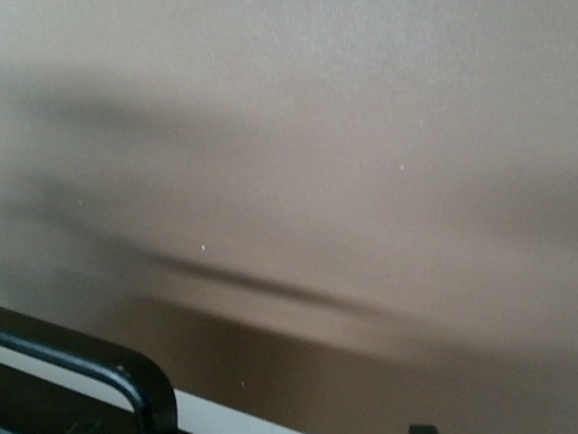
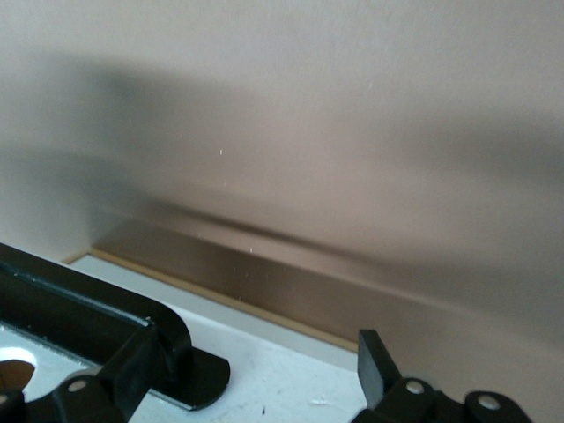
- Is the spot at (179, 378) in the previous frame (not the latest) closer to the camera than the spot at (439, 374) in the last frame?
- nope
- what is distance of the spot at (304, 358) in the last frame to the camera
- 10.9in
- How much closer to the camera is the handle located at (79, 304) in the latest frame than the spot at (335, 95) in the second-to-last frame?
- 1.7in
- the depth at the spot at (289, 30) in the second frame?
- 8.9in
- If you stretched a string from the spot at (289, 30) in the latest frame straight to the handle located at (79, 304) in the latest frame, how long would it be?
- 8.8in
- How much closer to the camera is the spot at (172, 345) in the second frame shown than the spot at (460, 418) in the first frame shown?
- 2.6in
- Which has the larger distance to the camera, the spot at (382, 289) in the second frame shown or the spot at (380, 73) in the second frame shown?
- the spot at (382, 289) in the second frame shown
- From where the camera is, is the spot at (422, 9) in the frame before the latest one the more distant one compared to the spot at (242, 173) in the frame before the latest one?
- nope
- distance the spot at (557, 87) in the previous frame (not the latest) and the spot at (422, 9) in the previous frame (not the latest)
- 2.7in
